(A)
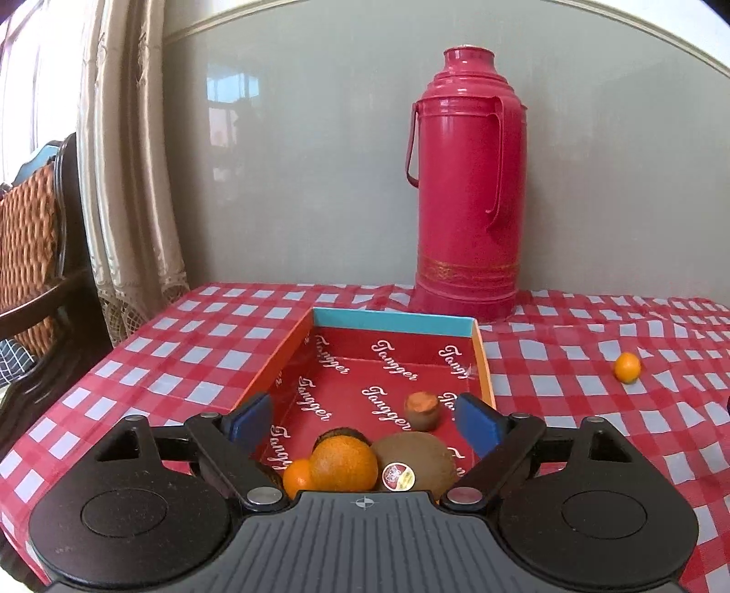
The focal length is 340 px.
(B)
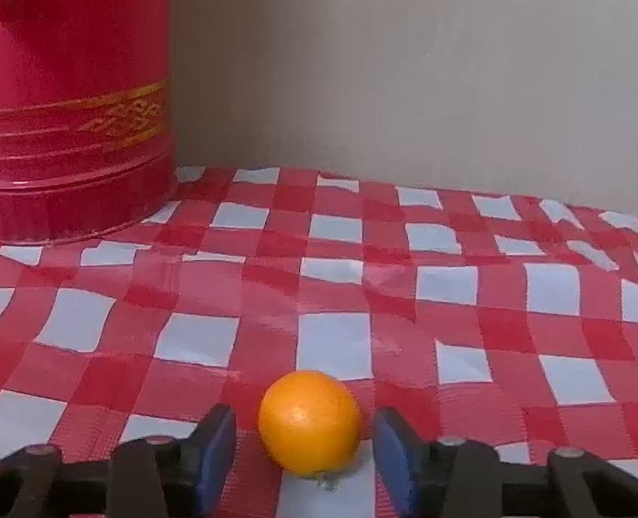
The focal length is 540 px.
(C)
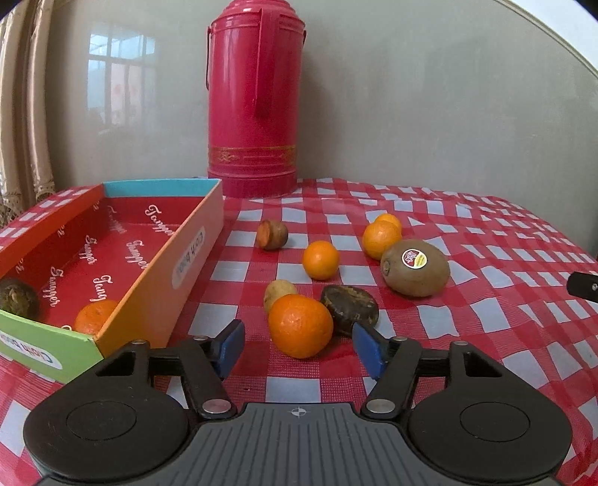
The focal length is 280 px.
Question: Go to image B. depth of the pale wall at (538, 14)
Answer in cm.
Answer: 33.9

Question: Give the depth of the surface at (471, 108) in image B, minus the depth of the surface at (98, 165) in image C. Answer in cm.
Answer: -11.8

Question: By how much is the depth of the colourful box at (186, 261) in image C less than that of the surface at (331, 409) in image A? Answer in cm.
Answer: 9.4

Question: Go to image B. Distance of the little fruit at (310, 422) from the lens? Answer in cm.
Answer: 14.9

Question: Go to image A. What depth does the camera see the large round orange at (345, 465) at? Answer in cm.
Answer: 16.9

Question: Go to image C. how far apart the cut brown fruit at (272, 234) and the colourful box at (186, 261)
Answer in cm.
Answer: 9.0

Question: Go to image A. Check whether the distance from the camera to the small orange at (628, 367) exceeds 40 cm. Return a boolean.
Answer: false

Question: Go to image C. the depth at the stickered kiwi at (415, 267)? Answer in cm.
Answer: 19.4

